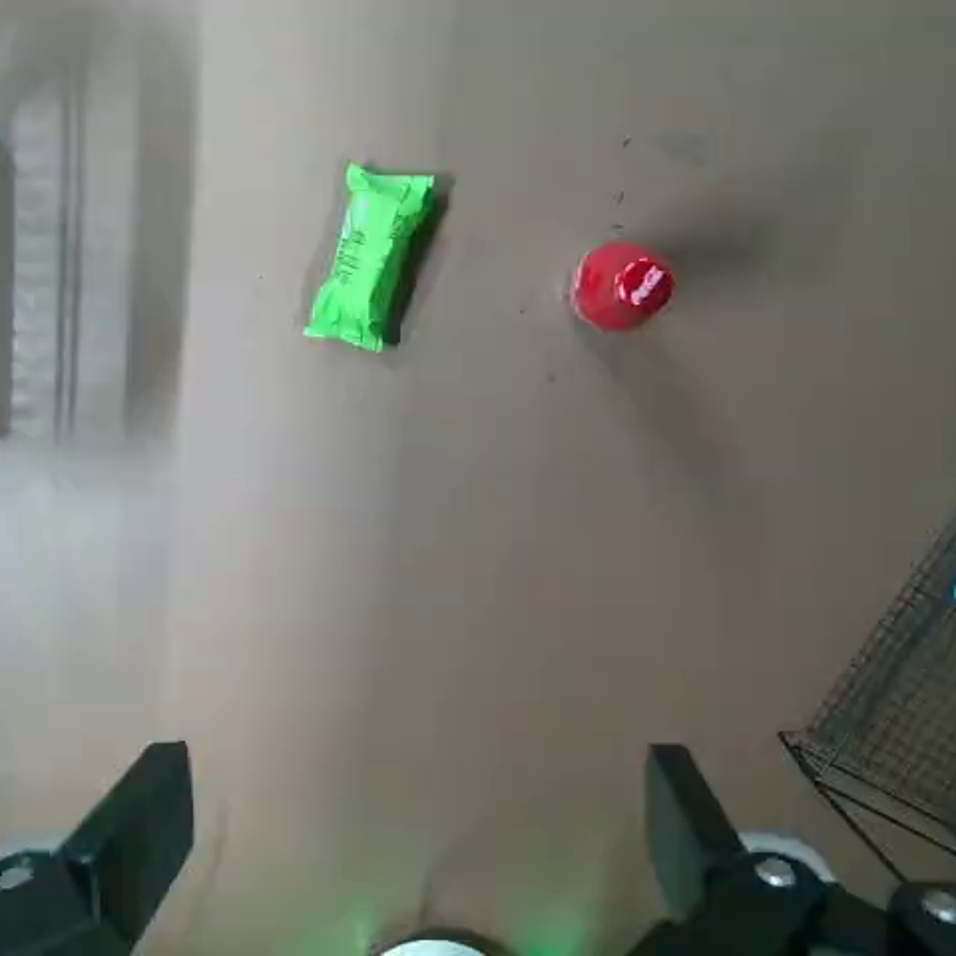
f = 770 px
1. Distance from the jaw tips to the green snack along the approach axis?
15.5 inches
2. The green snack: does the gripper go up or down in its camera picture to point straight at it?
Up
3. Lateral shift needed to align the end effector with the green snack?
2.9 inches to the left
